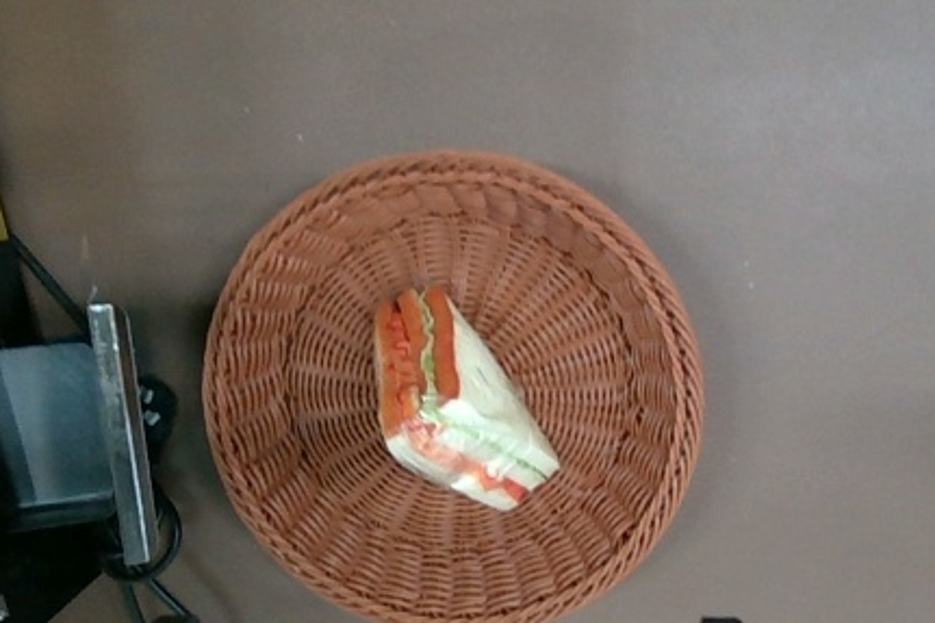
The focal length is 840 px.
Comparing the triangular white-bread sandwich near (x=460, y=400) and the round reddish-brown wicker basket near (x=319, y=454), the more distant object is the round reddish-brown wicker basket.
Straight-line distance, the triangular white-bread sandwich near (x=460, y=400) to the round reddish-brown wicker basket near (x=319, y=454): 17.5 centimetres.
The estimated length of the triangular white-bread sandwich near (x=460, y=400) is 14.4 centimetres.
